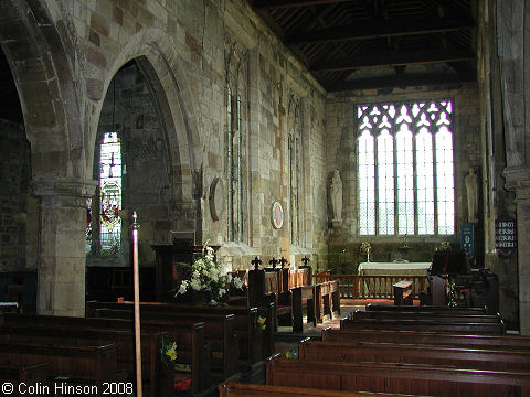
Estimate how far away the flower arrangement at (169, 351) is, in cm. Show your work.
Edge pixels: (168, 337), (168, 363)
True size ≈ 20.2 cm
Size in pixels = 363 - 337 = 26 px
Focal length ≈ 600 px
Distance = focal length * true size / size in pixels = 600 * 20.2 / 26 = 466.2 cm
